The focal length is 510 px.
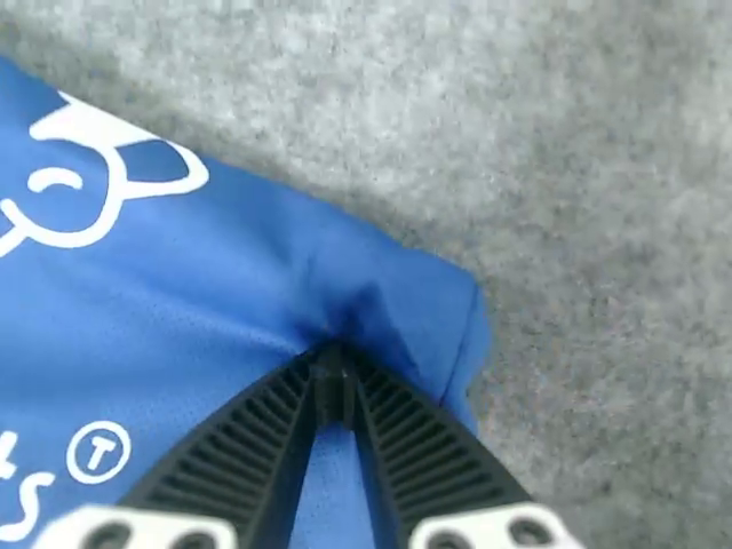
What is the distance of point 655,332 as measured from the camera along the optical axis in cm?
12.9

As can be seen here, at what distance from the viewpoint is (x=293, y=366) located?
0.117 metres

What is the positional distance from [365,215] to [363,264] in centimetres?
1.6

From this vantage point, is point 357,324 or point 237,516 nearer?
point 237,516

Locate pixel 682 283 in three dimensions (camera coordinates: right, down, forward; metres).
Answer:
(0.075, 0.002, 0.128)

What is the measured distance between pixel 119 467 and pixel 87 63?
98 millimetres

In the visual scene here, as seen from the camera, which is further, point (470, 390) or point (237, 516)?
point (470, 390)

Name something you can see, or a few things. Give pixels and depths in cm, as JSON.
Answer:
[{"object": "blue shirt", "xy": [173, 310], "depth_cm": 12.2}]

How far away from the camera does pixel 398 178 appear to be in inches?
5.00

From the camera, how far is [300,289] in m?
0.119

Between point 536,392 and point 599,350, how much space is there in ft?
0.062

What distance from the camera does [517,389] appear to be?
0.430 feet

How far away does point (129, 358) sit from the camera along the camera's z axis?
123 mm

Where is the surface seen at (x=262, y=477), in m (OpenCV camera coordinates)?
(-0.020, 0.035, 0.088)

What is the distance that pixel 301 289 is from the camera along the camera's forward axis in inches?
4.68

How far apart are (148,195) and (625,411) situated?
0.126 metres

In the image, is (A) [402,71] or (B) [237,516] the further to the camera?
(A) [402,71]

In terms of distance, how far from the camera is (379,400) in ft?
0.356
